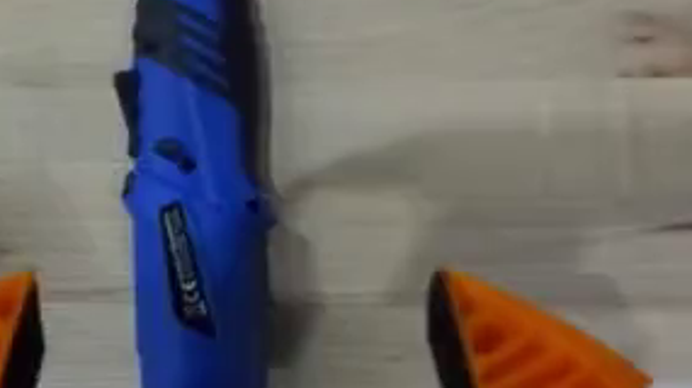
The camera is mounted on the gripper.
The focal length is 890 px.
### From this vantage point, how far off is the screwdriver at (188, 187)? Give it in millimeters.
Roughly 323 mm.

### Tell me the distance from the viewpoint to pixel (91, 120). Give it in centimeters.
Roughly 36.4 cm.

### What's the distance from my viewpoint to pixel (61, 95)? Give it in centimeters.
Roughly 36.4 cm.

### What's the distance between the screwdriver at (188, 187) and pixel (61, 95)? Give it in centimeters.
Roughly 8.4 cm.

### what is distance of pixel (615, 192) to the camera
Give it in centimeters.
Roughly 37.0 cm.

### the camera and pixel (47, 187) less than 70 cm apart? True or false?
True.

